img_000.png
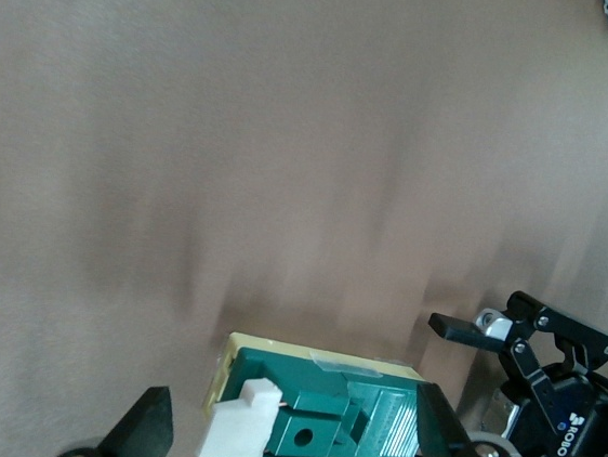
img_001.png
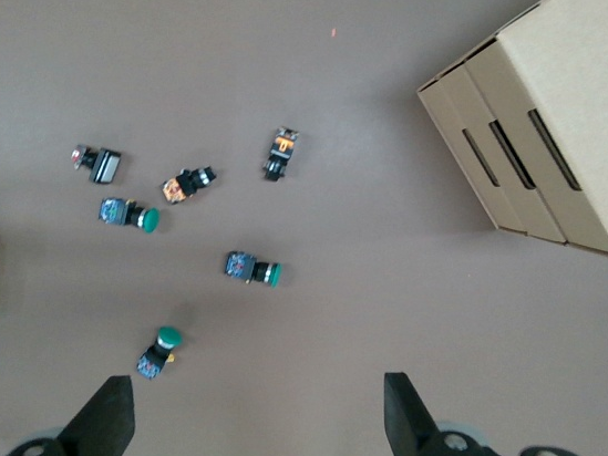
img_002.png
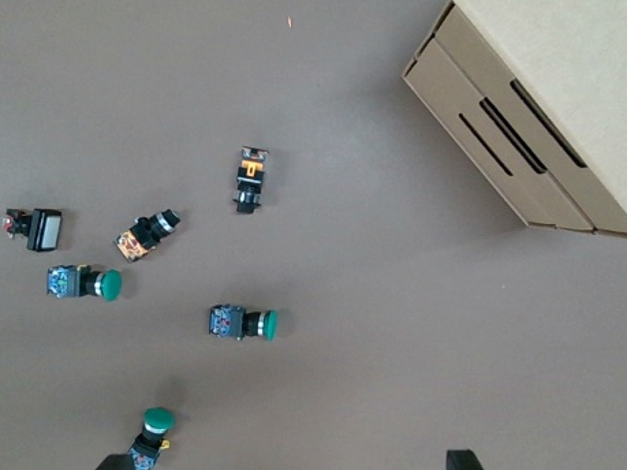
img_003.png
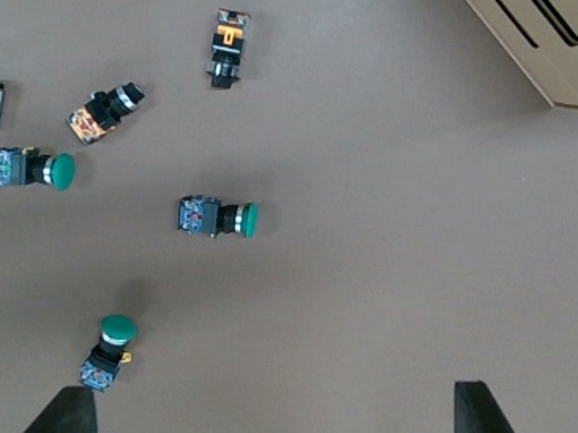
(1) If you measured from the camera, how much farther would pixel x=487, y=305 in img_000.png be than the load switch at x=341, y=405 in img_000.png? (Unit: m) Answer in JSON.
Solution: {"estimate_m": 0.088}
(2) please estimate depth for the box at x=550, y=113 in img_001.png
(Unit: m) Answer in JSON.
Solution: {"estimate_m": 0.390}
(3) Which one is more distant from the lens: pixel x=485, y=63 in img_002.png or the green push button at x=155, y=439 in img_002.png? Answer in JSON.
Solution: {"estimate": "green push button at x=155, y=439 in img_002.png"}
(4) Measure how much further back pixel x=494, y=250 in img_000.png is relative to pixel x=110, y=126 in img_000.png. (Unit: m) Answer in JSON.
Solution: {"estimate_m": 0.094}
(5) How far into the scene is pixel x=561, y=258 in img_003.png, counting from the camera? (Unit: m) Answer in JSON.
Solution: {"estimate_m": 0.669}
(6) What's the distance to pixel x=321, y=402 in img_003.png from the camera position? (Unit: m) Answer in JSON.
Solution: {"estimate_m": 0.716}
